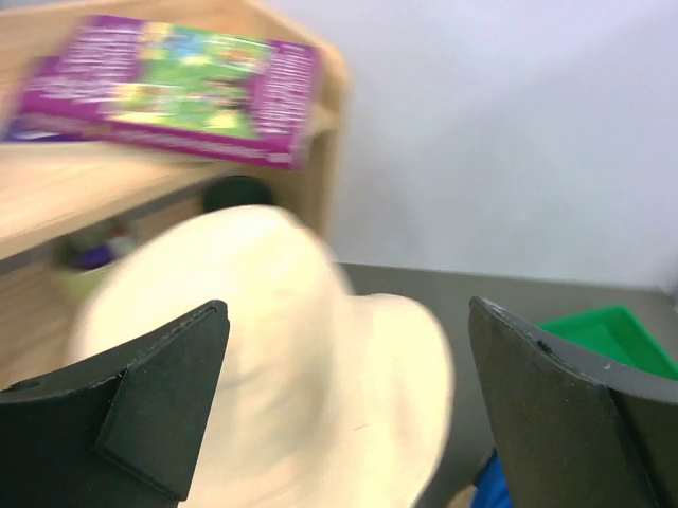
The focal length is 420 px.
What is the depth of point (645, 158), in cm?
64.2
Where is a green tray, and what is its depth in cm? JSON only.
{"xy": [610, 332], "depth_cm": 79.1}
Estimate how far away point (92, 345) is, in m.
0.208
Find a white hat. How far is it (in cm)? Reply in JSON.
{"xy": [333, 402], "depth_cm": 23.1}
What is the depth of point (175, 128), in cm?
28.6
